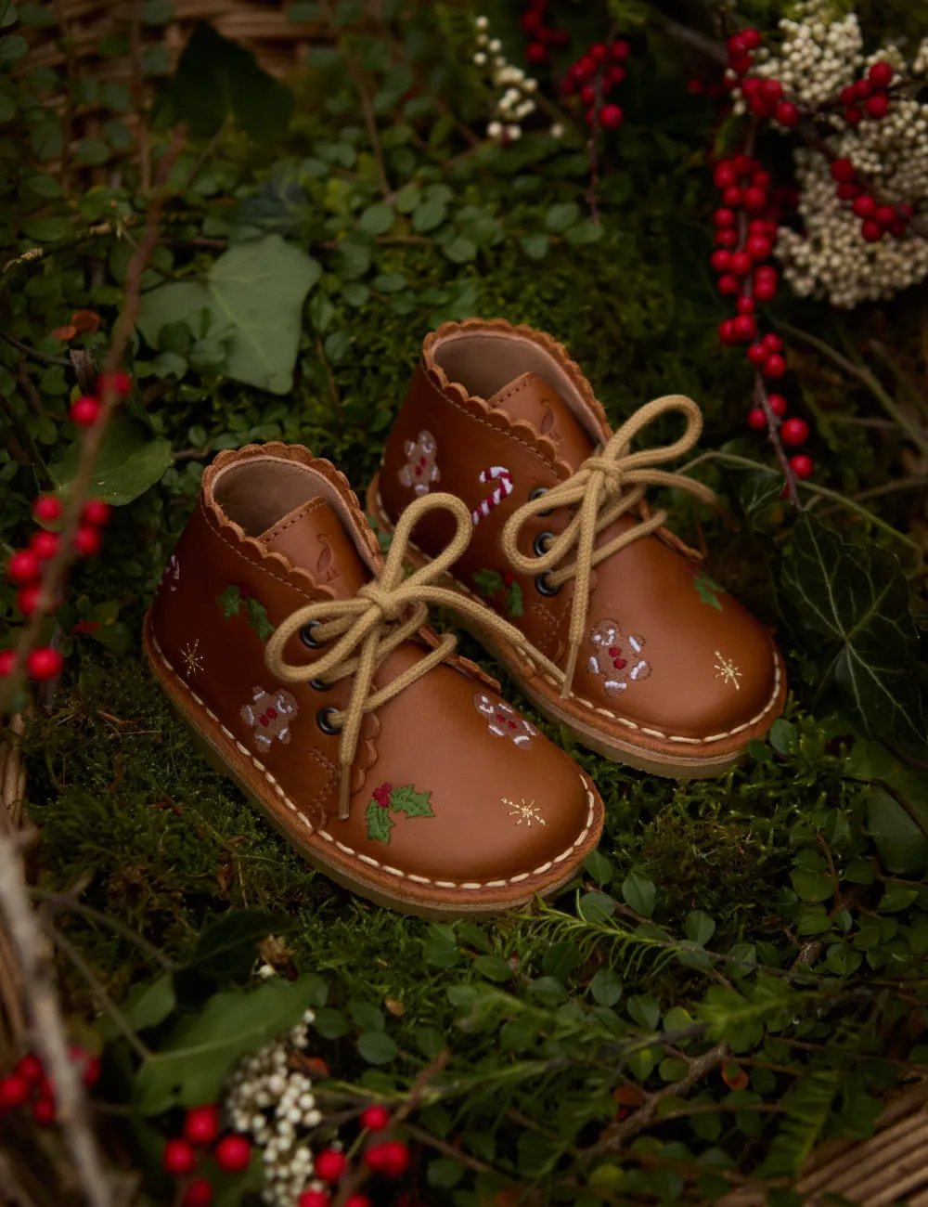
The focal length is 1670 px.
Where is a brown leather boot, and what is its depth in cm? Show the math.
Location: (358, 698)
Opposite edges: (199, 502), (525, 901)
Apparent size = √((525 - 199)² + (901 - 502)²) = 515 px
Actual size ≈ 13.4 cm
Distance from the camera = focal length · actual size / apparent size = 1670 · 13.4 / 515 = 43.5 cm
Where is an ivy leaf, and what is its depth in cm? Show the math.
Location: (860, 626)
Opposite edges: (805, 512), (911, 741)
Apparent size = √((911 - 805)² + (741 - 512)²) = 252 px
Actual size ≈ 6.9 cm
Distance from the camera = focal length · actual size / apparent size = 1670 · 6.9 / 252 = 45.7 cm
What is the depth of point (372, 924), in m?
0.436
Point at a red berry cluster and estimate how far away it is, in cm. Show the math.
Location: (754, 285)
Opposite edges: (729, 160), (796, 475)
Apparent size = √((796 - 729)² + (475 - 160)²) = 322 px
Actual size ≈ 9.9 cm
Distance from the camera = focal length · actual size / apparent size = 1670 · 9.9 / 322 = 51.3 cm
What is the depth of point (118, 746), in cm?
45.8
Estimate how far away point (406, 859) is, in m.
0.431
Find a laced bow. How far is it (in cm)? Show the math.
Location: (382, 629)
Opposite edges: (329, 723), (470, 513)
Apparent size = √((470 - 329)² + (723 - 513)²) = 253 px
Actual size ≈ 6.4 cm
Distance from the camera = focal length · actual size / apparent size = 1670 · 6.4 / 253 = 42.2 cm
